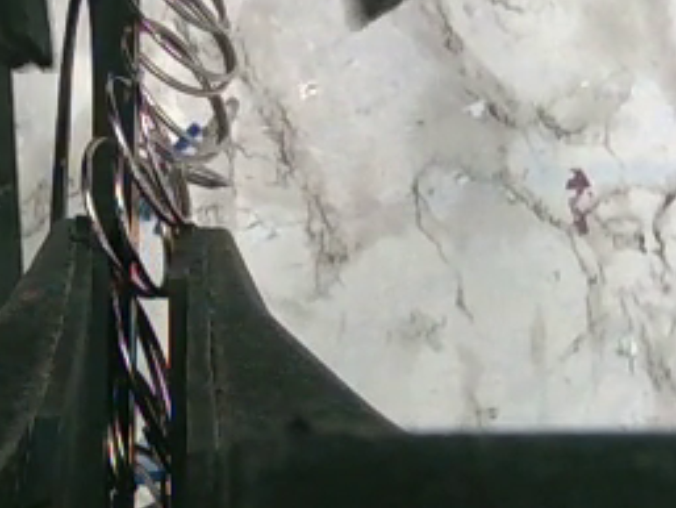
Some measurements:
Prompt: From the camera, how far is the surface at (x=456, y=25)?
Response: Its depth is about 40.4 cm.

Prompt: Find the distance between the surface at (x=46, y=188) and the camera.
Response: Around 37.2 cm.

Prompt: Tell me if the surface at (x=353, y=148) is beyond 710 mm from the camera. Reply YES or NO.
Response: NO

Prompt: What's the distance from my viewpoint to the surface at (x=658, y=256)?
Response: The camera is 40.1 cm from the surface at (x=658, y=256).

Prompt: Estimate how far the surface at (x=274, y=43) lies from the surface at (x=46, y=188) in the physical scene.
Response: Looks like 10.3 cm.

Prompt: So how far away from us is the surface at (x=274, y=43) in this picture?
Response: Around 39.3 cm.

